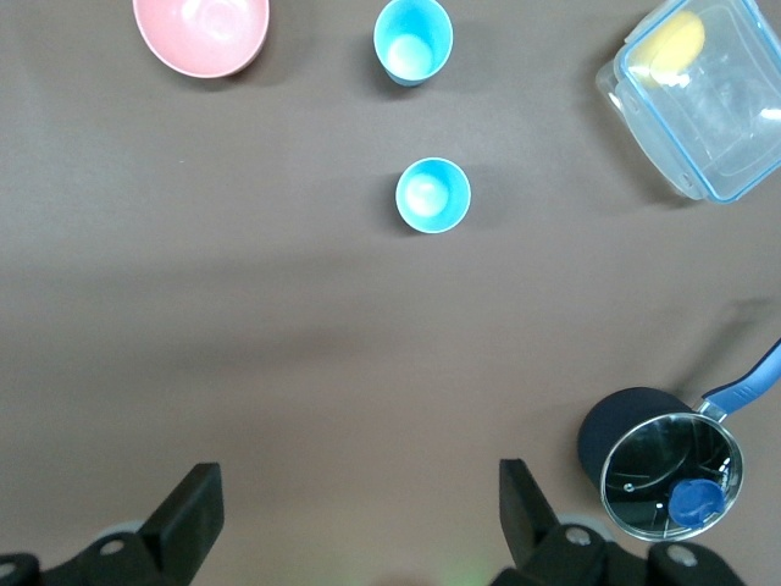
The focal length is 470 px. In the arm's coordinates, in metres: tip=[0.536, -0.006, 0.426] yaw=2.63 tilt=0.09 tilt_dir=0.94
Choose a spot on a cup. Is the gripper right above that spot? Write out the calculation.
Cup: at (432, 195)
Going straight down, the gripper lands at: (384, 271)
Error right in the picture ≈ 0.058 m
Error up in the picture ≈ 0.091 m
Picture right, in the arm's axes = (cos(yaw), sin(yaw)) = (cos(2.63), sin(2.63)) = (-0.872, 0.490)
Picture up, in the arm's axes = (-sin(yaw), cos(yaw)) = (-0.490, -0.872)
Move = error right × picture right + error up × picture up = 0.058 × (-0.872, 0.490) + 0.091 × (-0.490, -0.872) = (-0.095, -0.051) m
Target = tip + move = (0.536, -0.006) + (-0.095, -0.051) = (0.441, -0.057) m
Length of the move = √((-0.095)² + (-0.051)²) = 0.108 m
Lined up (within 0.02 m)? 0.108 ≥ 0.02, so no
